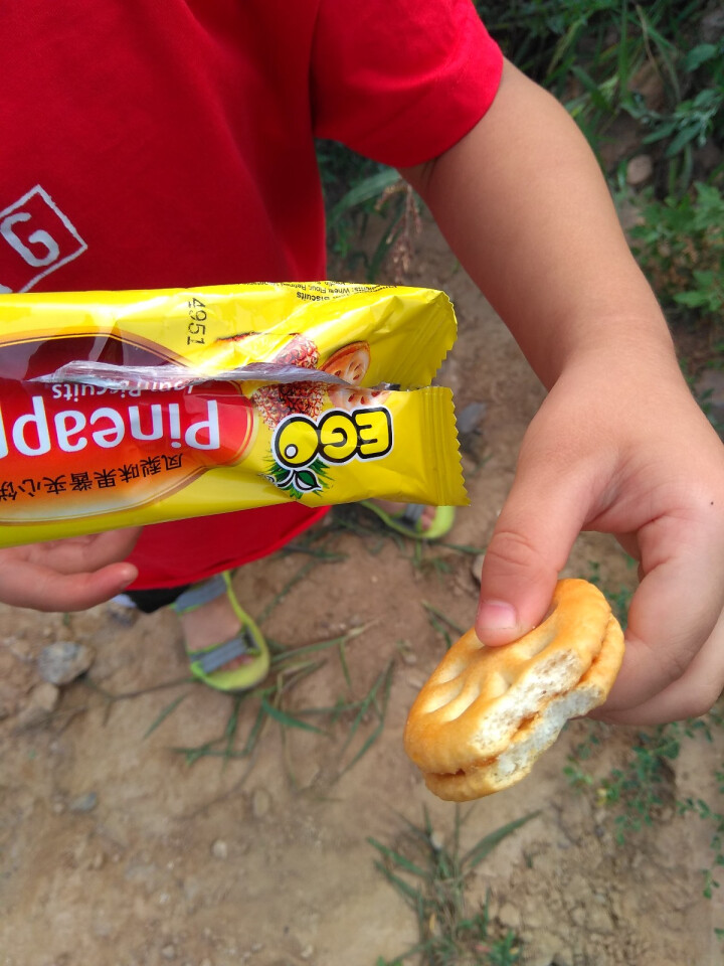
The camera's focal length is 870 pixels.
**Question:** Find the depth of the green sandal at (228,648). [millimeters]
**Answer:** 829 mm

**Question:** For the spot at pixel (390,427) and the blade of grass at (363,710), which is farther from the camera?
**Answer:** the blade of grass at (363,710)

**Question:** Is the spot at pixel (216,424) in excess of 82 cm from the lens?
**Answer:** no

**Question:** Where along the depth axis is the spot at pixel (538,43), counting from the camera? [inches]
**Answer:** 36.3 in

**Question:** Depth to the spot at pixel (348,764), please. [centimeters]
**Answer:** 79.3 cm

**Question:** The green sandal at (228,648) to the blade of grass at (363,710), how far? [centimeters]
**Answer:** 14.1 cm

